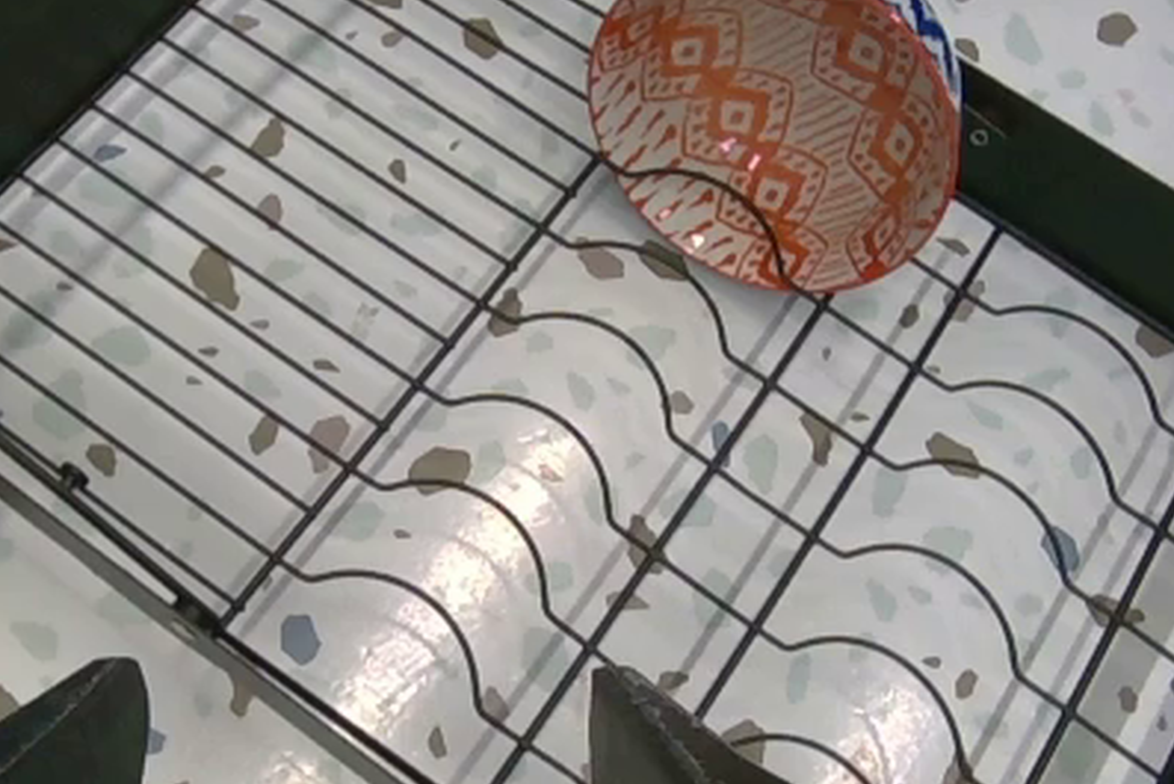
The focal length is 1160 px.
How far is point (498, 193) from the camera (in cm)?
41.1
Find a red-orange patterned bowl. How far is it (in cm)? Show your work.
Pixel: (776, 69)
Edges: (592, 112), (959, 112)
Size in pixels = 959 − 592 = 367 px
Actual size ≈ 11.5 cm
Distance = focal length × actual size ÷ size in pixels = 1160 × 11.5 ÷ 367 = 36.3 cm
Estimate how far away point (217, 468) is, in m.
0.372
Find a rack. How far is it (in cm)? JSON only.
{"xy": [282, 297], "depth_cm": 39.3}
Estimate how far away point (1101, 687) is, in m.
0.367
